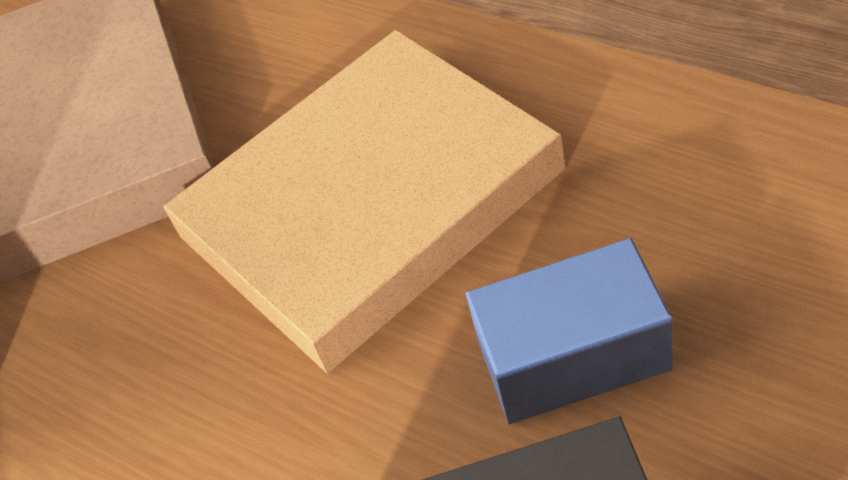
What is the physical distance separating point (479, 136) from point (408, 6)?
15.6 cm

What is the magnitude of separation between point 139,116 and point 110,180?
1.89 inches

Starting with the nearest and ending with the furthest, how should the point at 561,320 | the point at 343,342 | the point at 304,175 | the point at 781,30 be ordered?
the point at 561,320
the point at 343,342
the point at 304,175
the point at 781,30

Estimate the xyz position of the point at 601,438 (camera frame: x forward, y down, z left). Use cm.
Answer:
(45.0, 7.7, -6.9)

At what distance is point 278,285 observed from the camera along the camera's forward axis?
22.88 inches

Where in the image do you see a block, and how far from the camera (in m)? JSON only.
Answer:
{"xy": [572, 330], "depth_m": 0.512}

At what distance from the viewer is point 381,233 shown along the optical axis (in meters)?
0.589

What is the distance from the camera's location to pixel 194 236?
2.018ft

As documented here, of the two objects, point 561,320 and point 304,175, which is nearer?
point 561,320

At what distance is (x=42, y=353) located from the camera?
2.033 ft

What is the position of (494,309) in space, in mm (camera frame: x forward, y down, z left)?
(526, 32, -32)

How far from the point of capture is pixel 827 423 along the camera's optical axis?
1.691 feet

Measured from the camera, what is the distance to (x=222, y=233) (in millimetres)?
609

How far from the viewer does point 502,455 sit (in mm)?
453

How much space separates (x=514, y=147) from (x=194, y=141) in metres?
0.180

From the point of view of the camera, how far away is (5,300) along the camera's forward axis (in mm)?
647

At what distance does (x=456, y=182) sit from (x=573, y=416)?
0.138 m

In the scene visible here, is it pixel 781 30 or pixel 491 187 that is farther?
pixel 781 30
